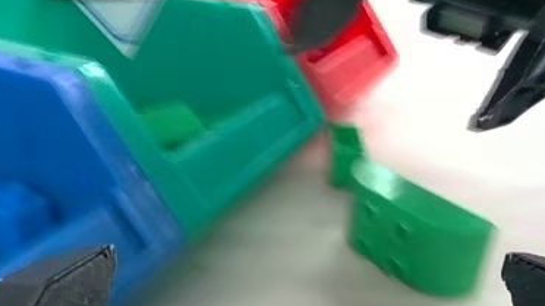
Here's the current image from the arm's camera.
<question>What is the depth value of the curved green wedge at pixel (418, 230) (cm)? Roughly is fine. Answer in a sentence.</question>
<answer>The curved green wedge at pixel (418, 230) is at a depth of 21 centimeters.</answer>
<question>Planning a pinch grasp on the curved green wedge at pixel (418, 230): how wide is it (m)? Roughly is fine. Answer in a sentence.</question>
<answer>The physical width of the curved green wedge at pixel (418, 230) comes out to 0.04 meters.</answer>
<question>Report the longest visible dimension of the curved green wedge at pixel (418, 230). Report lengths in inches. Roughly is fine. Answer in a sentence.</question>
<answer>At full length, the curved green wedge at pixel (418, 230) measures close to 2 inches.</answer>
